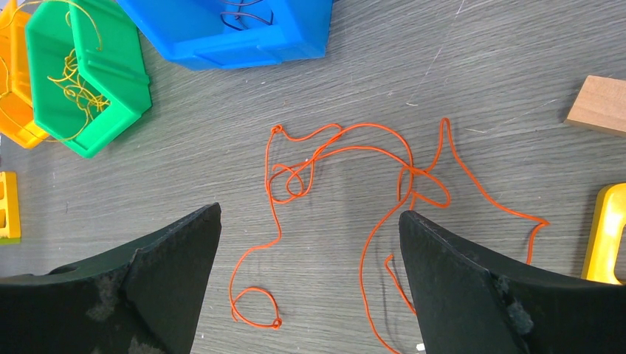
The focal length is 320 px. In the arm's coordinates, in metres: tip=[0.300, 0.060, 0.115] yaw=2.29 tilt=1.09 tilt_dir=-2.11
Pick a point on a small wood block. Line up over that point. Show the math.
Small wood block: at (599, 108)
Spot straight below the gripper: (382, 215)
Error right in the picture ≈ 0.126 m
Error up in the picture ≈ 0.056 m
Picture right, in the arm's axes = (cos(yaw), sin(yaw)) = (cos(2.29), sin(2.29)) = (-0.659, 0.752)
Picture up, in the arm's axes = (-sin(yaw), cos(yaw)) = (-0.752, -0.659)
Move = error right · picture right + error up · picture up = 0.126 · (-0.659, 0.752) + 0.056 · (-0.752, -0.659) = (-0.125, 0.058) m
Target = tip + move = (0.300, 0.060) + (-0.125, 0.058) = (0.175, 0.118) m
Distance to move = √((-0.125)² + 0.058²) = 0.138 m
Lined up before the move (within 0.02 m)? 0.138 ≥ 0.02, so no
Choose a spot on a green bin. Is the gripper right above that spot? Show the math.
Green bin: at (111, 70)
Spot straight below the gripper: (382, 215)
Error right in the picture ≈ -0.283 m
Error up in the picture ≈ 0.158 m
Picture right, in the arm's axes = (cos(yaw), sin(yaw)) = (cos(2.29), sin(2.29)) = (-0.659, 0.752)
Picture up, in the arm's axes = (-sin(yaw), cos(yaw)) = (-0.752, -0.659)
Move = error right · picture right + error up · picture up = -0.283 · (-0.659, 0.752) + 0.158 · (-0.752, -0.659) = (0.068, -0.317) m
Target = tip + move = (0.300, 0.060) + (0.068, -0.317) = (0.368, -0.257) m
Distance to move = √(0.068² + (-0.317)²) = 0.324 m
Lined up (within 0.02 m)? 0.324 ≥ 0.02, so no
